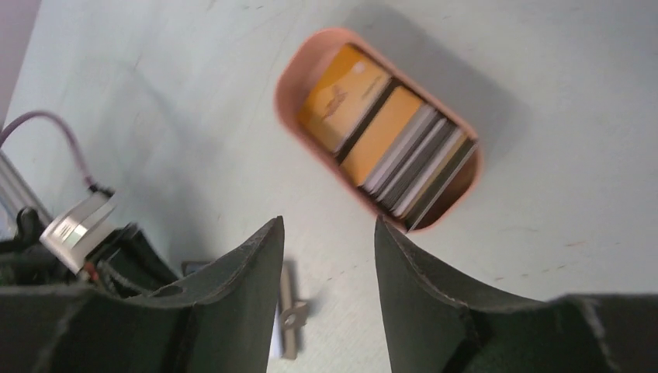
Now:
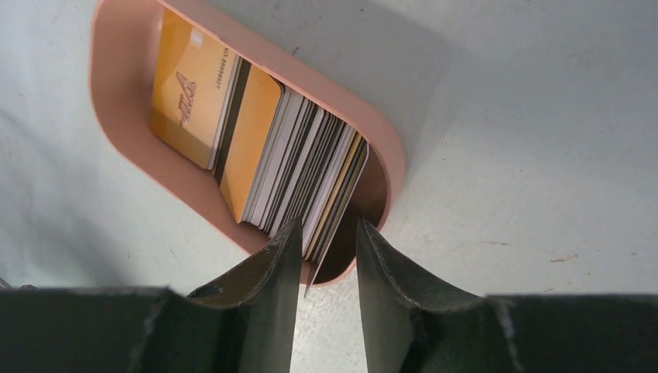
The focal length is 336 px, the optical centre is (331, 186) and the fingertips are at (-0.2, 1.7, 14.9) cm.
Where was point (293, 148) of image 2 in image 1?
[415, 142]
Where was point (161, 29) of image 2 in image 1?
[333, 58]
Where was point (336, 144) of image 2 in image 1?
[444, 143]
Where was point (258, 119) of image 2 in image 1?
[394, 122]
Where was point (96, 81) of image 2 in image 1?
[283, 81]
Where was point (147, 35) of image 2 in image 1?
[318, 59]
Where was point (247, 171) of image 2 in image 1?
[375, 153]
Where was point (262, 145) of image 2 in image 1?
[393, 138]
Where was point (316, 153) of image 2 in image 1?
[430, 147]
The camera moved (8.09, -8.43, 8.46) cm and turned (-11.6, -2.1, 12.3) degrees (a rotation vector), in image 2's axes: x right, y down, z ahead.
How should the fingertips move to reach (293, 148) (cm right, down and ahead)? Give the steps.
Match in image 1: (415, 142)
Lens distortion: small
Without the rotation = (415, 142) rotated by (11.6, 2.1, -12.3) degrees = (413, 50)
Parallax in x = 413 − 293 = 120 px
Pixels from centre = 413 − 331 = 82 px
Depth = (focal length × move right − pixels from centre × move ahead) ÷ parallax = (336 × 8.09 − 82 × 8.46) ÷ 120 = (2718.24 − 693.72) ÷ 120 = 2024.52 ÷ 120 = 16.9 cm
Right of the camera = (x − centre x) × depth ÷ focal length = (293 − 331) × 16.9 ÷ 336 = -1.9 cm
Down from the camera = (y − centre y) × depth ÷ focal length = (148 − 186) × 16.9 ÷ 336 = -1.9 cm
Offset = (right, down, depth) − fingertips = (-1.9, -1.9, 16.9) − (-0.2, 1.7, 14.9) = (-1.7, -3.6, 2.0) cm
Between the fingers? no
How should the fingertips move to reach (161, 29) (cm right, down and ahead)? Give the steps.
Match in image 1: (333, 58)
Lens distortion: small
Without the rotation = (333, 58) rotated by (11.6, 2.1, -12.3) degrees = (308, -25)
Parallax in x = 308 − 161 = 147 px
Pixels from centre = 308 − 331 = -23 px
Depth = (focal length × move right − pixels from centre × move ahead) ÷ parallax = (336 × 8.09 − (-23) × 8.46) ÷ 147 = (2718.24 − (-194.58)) ÷ 147 = 2912.82 ÷ 147 = 19.8 cm
Right of the camera ≈ -10.2 cm
Down from the camera ≈ -9.4 cm
Offset = (right, down, depth) − fingertips = (-10.2, -9.4, 19.8) − (-0.2, 1.7, 14.9) = (-10.0, -11.1, 4.9) cm
Between the fingers? no
